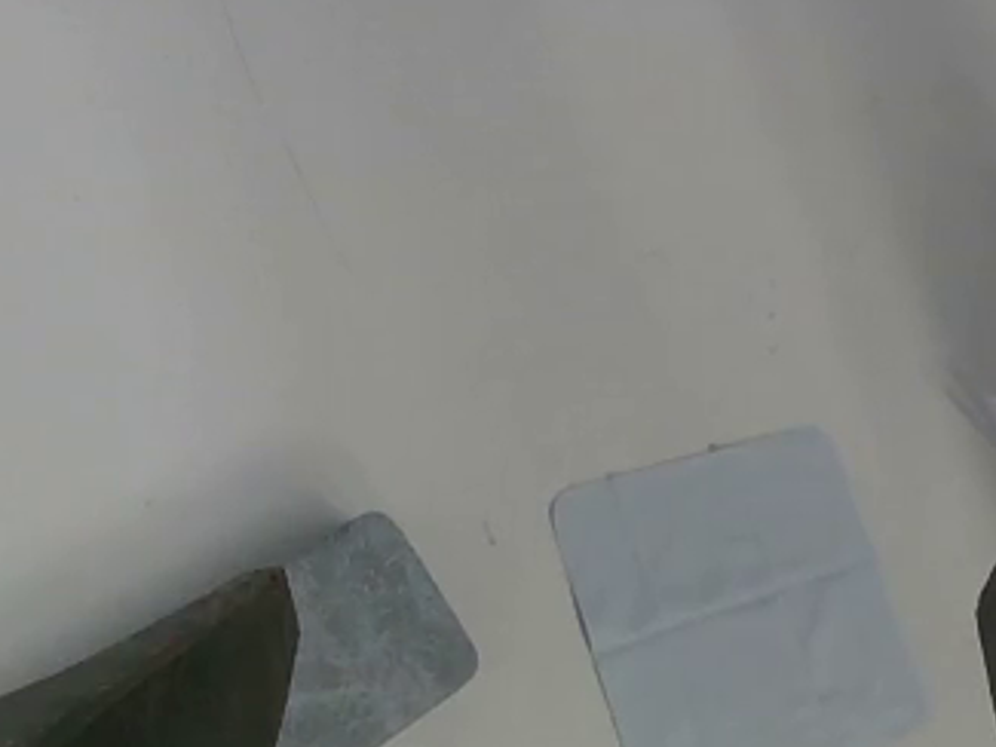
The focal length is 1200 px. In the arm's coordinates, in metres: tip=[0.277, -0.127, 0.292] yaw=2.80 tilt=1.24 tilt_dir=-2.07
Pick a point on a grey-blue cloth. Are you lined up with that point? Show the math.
Grey-blue cloth: pixel (746, 644)
Going straight down, the gripper lands at: (285, 733)
Error right in the image ≈ 0.176 m
Error up in the image ≈ 0.040 m
Image right, in the arm's axes = (cos(yaw), sin(yaw)) = (cos(2.80), sin(2.80)) = (-0.942, 0.335)
Image up, in the arm's axes = (-sin(yaw), cos(yaw)) = (-0.335, -0.942)
Move = error right * image right + error up * image up = 0.176 * (-0.942, 0.335) + 0.040 * (-0.335, -0.942) = (-0.179, 0.021) m
New position = tip + move = (0.277, -0.127) + (-0.179, 0.021) = (0.098, -0.106) m
Distance to move = sqrt((-0.179)^2 + 0.021^2) = 0.180 m
Lined up (within 0.02 m)? 0.180 >= 0.02, so no
